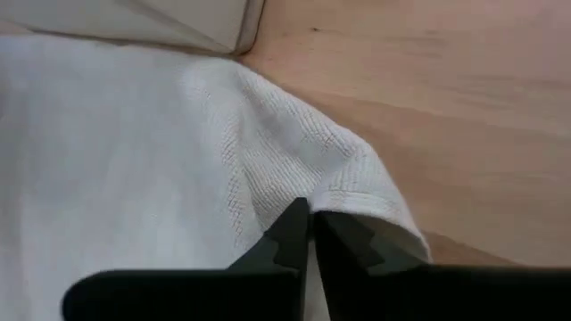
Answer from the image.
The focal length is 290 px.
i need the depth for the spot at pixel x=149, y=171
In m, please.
0.174 m
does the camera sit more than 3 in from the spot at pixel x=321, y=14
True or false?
true
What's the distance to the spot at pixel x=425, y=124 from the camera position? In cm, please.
11.6 cm
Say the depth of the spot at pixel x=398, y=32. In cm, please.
12.3 cm
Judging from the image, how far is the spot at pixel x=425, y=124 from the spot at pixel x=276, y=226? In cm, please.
7.7 cm
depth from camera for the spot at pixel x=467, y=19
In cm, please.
11.0 cm
